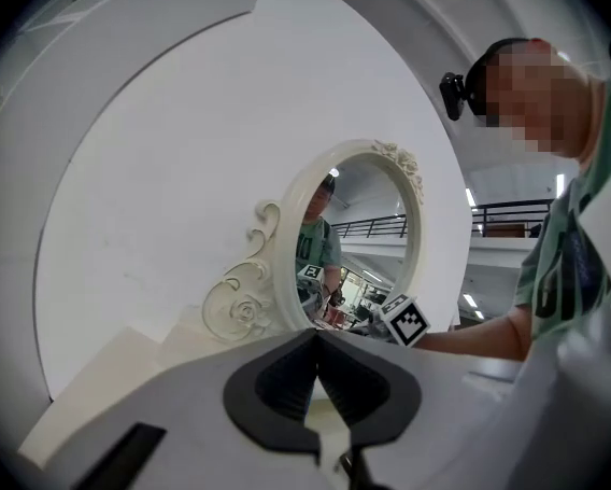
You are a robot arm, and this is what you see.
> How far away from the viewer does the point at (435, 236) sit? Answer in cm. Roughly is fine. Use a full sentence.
The estimated depth of the point at (435, 236) from the camera is 63 centimetres.
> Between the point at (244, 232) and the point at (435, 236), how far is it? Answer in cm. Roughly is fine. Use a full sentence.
Measured point to point, the point at (435, 236) and the point at (244, 232) are 78 centimetres apart.
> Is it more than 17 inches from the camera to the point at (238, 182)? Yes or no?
no
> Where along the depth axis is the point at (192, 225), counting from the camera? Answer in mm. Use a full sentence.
The point at (192, 225) is at a depth of 313 millimetres.
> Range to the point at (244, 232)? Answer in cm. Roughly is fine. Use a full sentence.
The camera is separated from the point at (244, 232) by 36 centimetres.
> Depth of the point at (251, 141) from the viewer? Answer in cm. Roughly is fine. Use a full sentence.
The range from the camera to the point at (251, 141) is 35 centimetres.
